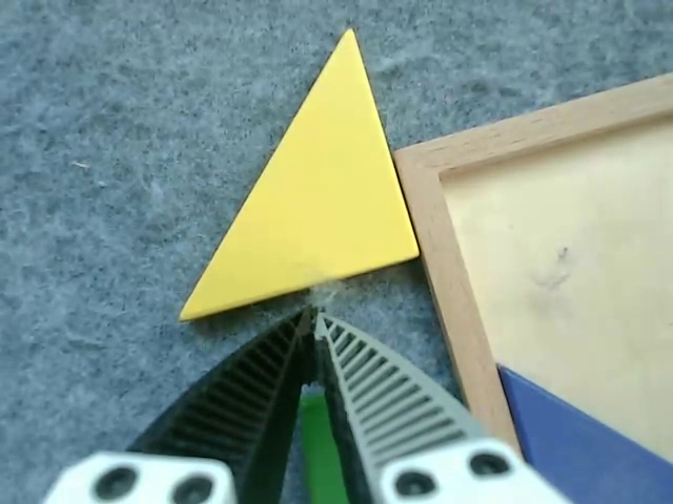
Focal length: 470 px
Seen from the camera, the yellow triangle at (317, 201) lies at a depth of 0.130m.
Of point (563, 436) and point (77, 68), the camera is closer to point (563, 436).
Seen from the camera, point (435, 359) lies at a depth of 0.133m.
From point (435, 359) to the yellow triangle at (317, 201) it is 0.055m.
Point (77, 68) lies at a distance from point (580, 68) of about 0.150m.
The picture puts point (580, 68) at a depth of 0.138m.
